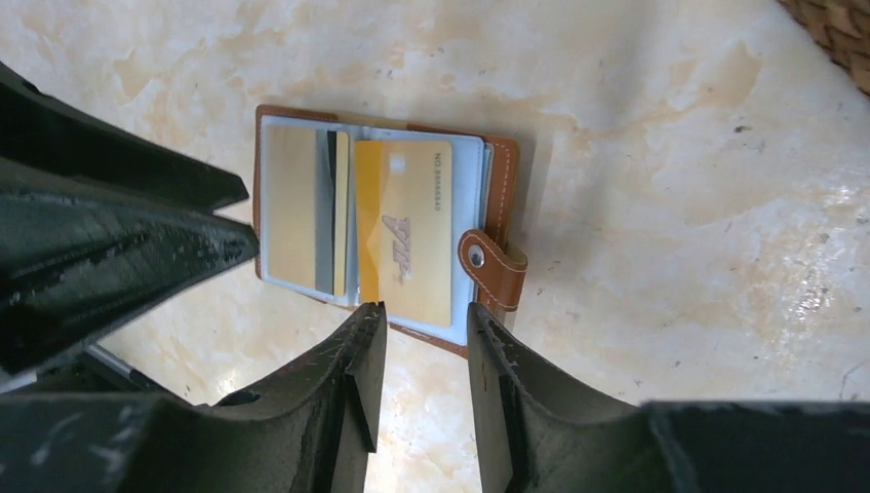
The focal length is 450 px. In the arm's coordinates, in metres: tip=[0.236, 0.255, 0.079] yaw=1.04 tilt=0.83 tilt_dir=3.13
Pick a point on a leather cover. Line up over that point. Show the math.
Leather cover: at (500, 276)
Going straight down, the gripper lands at: (475, 282)
Gap right in the picture: about 0.012 m
Gap up in the picture: about 0.005 m
Picture right, in the arm's axes = (cos(yaw), sin(yaw)) = (cos(1.04), sin(1.04)) = (0.506, 0.862)
Picture up, in the arm's axes = (-sin(yaw), cos(yaw)) = (-0.862, 0.506)
Move = gap right * picture right + gap up * picture up = 0.012 * (0.506, 0.862) + 0.005 * (-0.862, 0.506) = (0.002, 0.013) m
Goal = tip + move = (0.236, 0.255) + (0.002, 0.013) = (0.238, 0.268) m
Length of the move = sqrt(0.002^2 + 0.013^2) = 0.013 m
Lined up before the move (within 0.02 m)? 0.013 < 0.02, so yes
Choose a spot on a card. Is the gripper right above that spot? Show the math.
Card: at (403, 168)
Going straight down, the gripper lands at: (475, 282)
Gap right in the picture: about -0.039 m
Gap up in the picture: about 0.047 m
Picture right, in the arm's axes = (cos(yaw), sin(yaw)) = (cos(1.04), sin(1.04)) = (0.506, 0.862)
Picture up, in the arm's axes = (-sin(yaw), cos(yaw)) = (-0.862, 0.506)
Move = gap right * picture right + gap up * picture up = -0.039 * (0.506, 0.862) + 0.047 * (-0.862, 0.506) = (-0.060, -0.010) m
Goal = tip + move = (0.236, 0.255) + (-0.060, -0.010) = (0.176, 0.245) m
Length of the move = sqrt((-0.060)^2 + (-0.010)^2) = 0.061 m
Lined up (within 0.02 m)? 0.061 >= 0.02, so no
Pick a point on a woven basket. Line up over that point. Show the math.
Woven basket: at (838, 25)
Going straight down, the gripper lands at: (475, 282)
Gap right in the picture: about 0.110 m
Gap up in the picture: about 0.089 m
Picture right, in the arm's axes = (cos(yaw), sin(yaw)) = (cos(1.04), sin(1.04)) = (0.506, 0.862)
Picture up, in the arm's axes = (-sin(yaw), cos(yaw)) = (-0.862, 0.506)
Move = gap right * picture right + gap up * picture up = 0.110 * (0.506, 0.862) + 0.089 * (-0.862, 0.506) = (-0.021, 0.140) m
Goal = tip + move = (0.236, 0.255) + (-0.021, 0.140) = (0.215, 0.395) m
Length of the move = sqrt((-0.021)^2 + 0.140^2) = 0.142 m
Lined up before the move (within 0.02 m)? 0.142 >= 0.02, so no
